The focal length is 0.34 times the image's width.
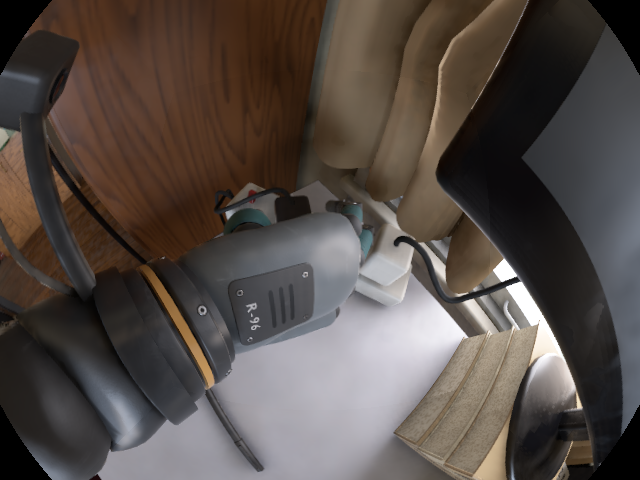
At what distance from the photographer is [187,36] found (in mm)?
150

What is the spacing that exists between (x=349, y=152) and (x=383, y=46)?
166 millimetres

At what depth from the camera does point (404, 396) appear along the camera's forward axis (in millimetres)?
196

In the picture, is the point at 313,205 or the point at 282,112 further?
the point at 282,112

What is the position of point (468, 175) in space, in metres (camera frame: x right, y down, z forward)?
(0.040, -0.017, 0.047)

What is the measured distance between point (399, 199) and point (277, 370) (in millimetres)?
374

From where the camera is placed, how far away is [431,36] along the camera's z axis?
0.121m

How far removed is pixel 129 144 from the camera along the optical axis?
20.6 centimetres

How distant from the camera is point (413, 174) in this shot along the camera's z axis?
25.9cm

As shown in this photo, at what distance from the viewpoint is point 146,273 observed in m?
0.058

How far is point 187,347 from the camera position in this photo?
5.3cm

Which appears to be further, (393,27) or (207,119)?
(207,119)

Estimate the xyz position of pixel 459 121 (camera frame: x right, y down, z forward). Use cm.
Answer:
(13.5, -11.4, 15.7)

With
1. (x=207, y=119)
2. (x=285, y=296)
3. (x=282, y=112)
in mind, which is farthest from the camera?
(x=282, y=112)

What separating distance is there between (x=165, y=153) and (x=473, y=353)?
20.61 inches

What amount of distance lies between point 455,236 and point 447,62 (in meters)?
0.228

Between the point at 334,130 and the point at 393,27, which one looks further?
the point at 334,130

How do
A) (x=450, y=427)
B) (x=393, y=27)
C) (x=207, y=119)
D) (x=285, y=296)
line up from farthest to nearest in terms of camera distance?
(x=207, y=119), (x=393, y=27), (x=450, y=427), (x=285, y=296)

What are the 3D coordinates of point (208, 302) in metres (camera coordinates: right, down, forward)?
(-0.039, 0.022, 0.066)

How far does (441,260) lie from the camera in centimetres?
37.7

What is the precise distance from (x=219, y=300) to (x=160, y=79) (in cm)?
30.7

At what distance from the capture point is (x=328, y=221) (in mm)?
111

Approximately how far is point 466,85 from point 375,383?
31.9cm
